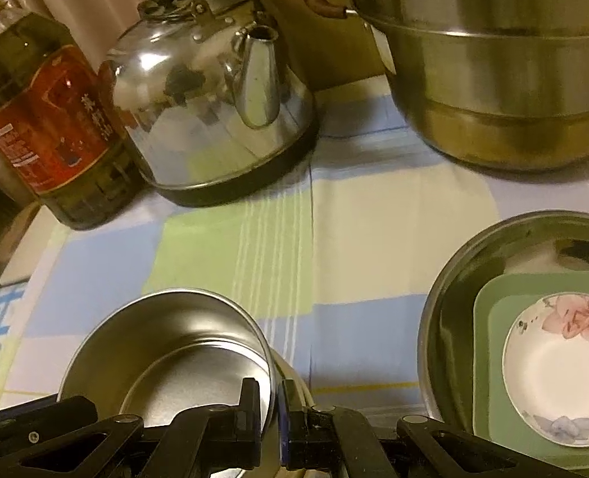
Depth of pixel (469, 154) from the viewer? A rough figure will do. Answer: 0.36 metres
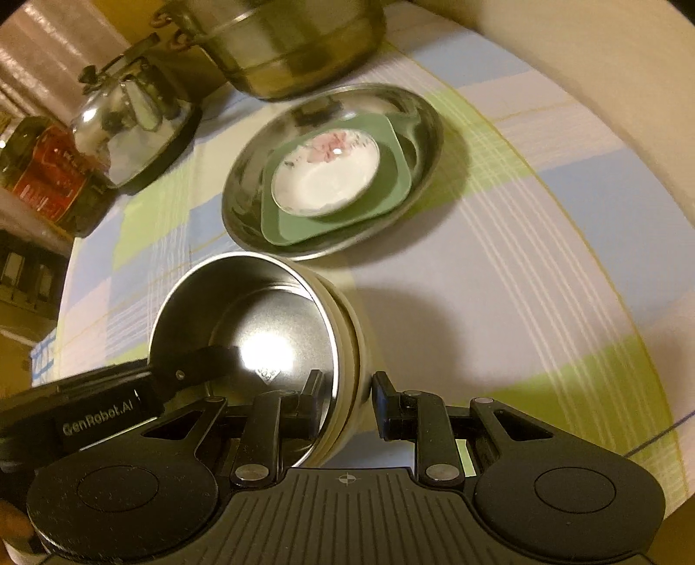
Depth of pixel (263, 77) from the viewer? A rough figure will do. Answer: 0.34 metres
